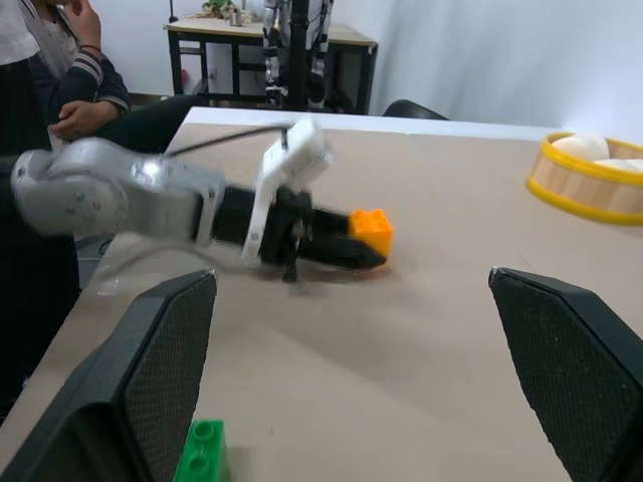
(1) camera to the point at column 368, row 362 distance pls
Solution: 26 centimeters.
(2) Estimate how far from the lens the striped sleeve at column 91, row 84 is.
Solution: 104 centimeters.
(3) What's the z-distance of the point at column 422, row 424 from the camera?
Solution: 22 centimeters.
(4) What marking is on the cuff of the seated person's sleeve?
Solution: Light stripes
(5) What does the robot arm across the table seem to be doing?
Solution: Gripping a toy block
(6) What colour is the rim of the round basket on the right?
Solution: Yellow
